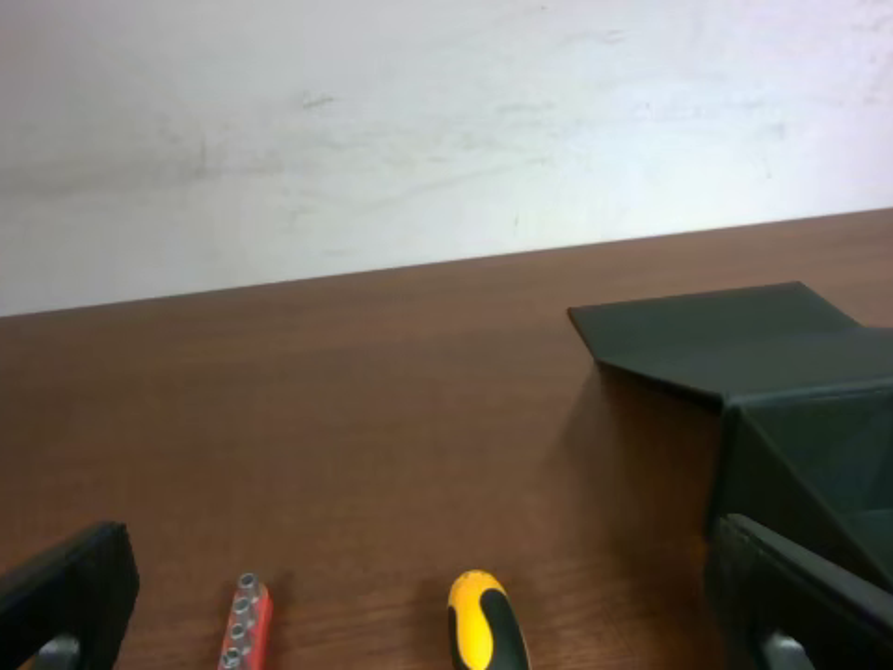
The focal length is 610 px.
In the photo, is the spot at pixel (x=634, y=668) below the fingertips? Yes.
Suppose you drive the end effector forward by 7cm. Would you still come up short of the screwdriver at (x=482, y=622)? Yes.
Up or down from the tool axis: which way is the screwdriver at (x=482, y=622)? Shift down.
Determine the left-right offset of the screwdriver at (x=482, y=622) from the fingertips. Something like 0.9in right.
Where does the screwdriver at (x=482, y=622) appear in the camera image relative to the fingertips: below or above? In the camera image, the screwdriver at (x=482, y=622) is below the fingertips.
